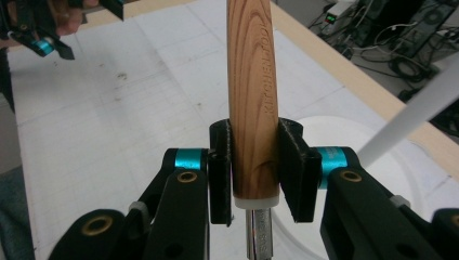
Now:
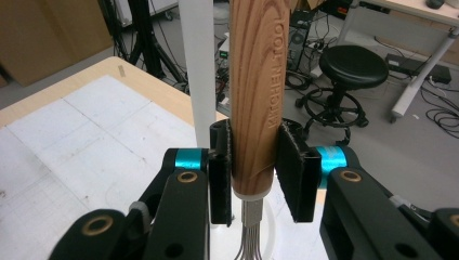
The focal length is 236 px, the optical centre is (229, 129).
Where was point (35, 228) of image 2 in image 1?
[149, 116]
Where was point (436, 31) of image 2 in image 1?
out of view
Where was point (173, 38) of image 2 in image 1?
out of view
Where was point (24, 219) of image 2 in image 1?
[140, 105]
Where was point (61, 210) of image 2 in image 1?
[174, 108]
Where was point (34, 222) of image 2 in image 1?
[148, 111]
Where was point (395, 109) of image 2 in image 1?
out of view
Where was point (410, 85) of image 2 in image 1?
out of view
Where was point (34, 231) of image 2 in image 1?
[148, 118]
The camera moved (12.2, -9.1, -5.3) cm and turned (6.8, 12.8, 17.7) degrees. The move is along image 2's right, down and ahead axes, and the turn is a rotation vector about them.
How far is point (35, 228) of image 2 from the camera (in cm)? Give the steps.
Match in image 1: (149, 116)
Lens distortion: small
Corrected for the turn = (149, 116) rotated by (-6.8, -12.8, -17.7) degrees = (89, 181)
Shift in x = 89 − 35 = 54 px
Pixels from centre = 89 − 229 = -140 px
Depth = (focal length × move right − pixels from centre × move ahead) ÷ shift = (236 × 12.2 − (-140) × (-5.3)) ÷ 54 = (2879.2 − 742) ÷ 54 = 2137.2 ÷ 54 = 39.6 cm
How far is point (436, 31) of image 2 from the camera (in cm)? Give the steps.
Match in image 1: out of view, so can't triangulate
Depth ≈ 140.3 cm
